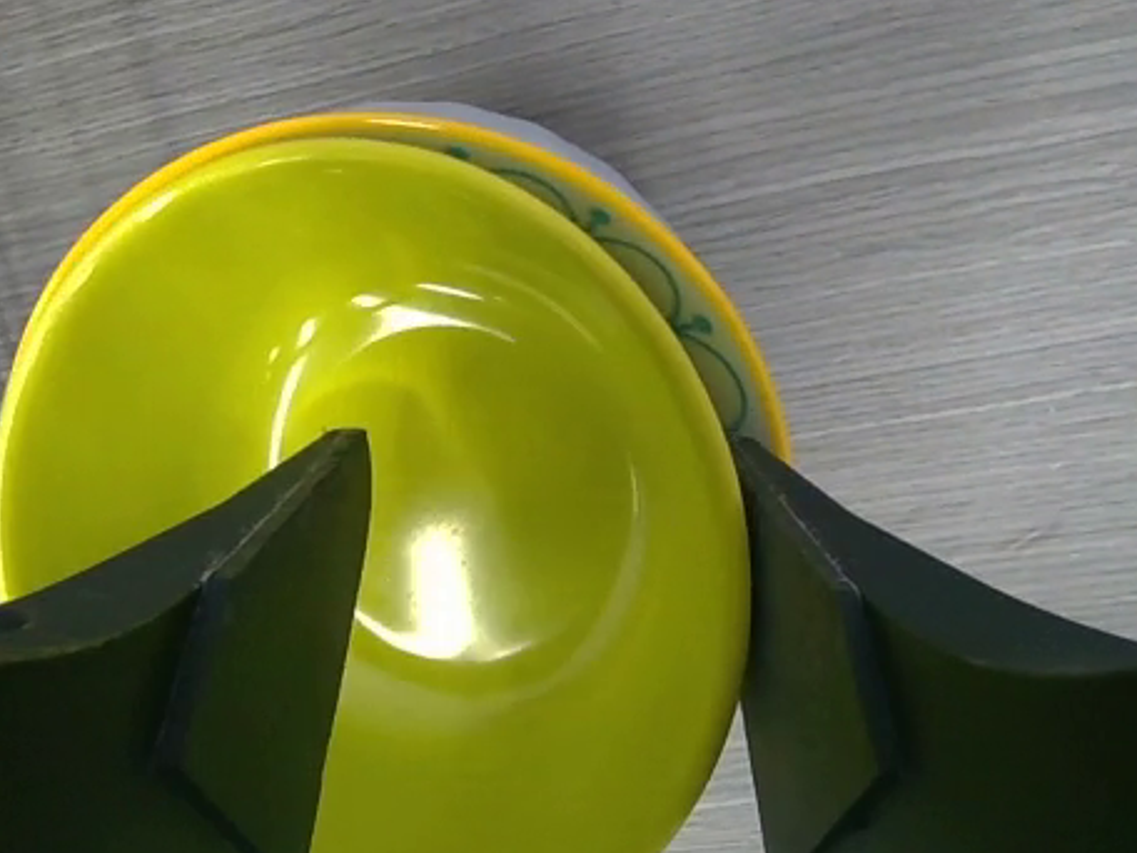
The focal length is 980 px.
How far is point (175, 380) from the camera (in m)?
0.160
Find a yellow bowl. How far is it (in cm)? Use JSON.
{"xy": [554, 604], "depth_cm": 15.7}
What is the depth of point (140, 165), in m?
0.278
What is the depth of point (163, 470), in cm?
16.5
